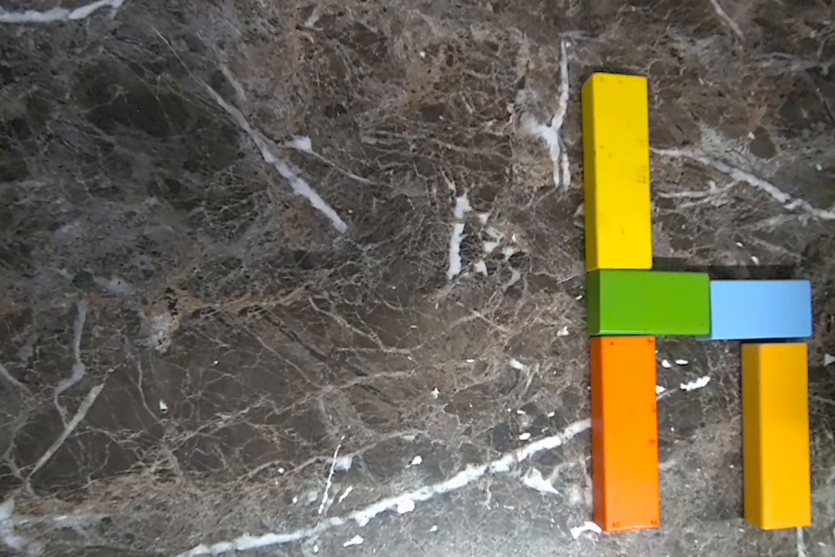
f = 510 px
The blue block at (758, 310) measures 1.1 inches across.
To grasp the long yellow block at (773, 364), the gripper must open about 1.3 inches.
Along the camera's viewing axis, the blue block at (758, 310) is 10.4 inches out.
